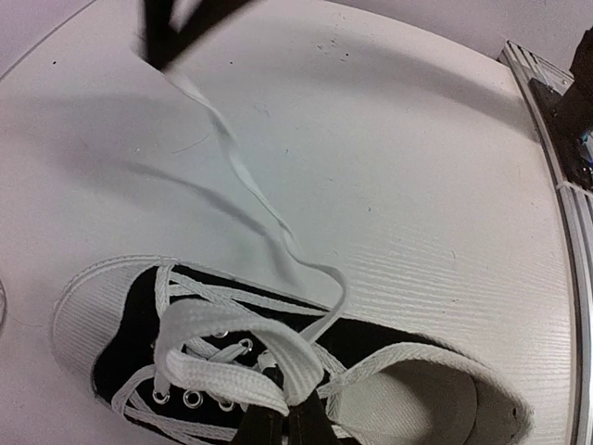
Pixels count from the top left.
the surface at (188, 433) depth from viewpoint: 10.3 cm.
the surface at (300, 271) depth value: 19.8 cm.
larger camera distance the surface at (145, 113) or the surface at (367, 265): The surface at (145, 113).
